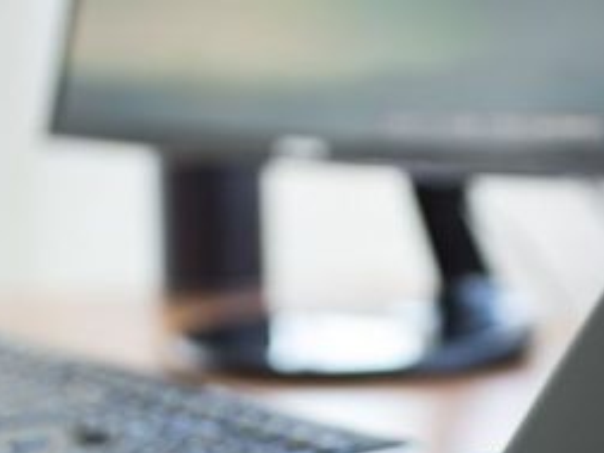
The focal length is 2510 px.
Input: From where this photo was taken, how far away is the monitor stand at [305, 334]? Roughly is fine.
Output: 4 ft
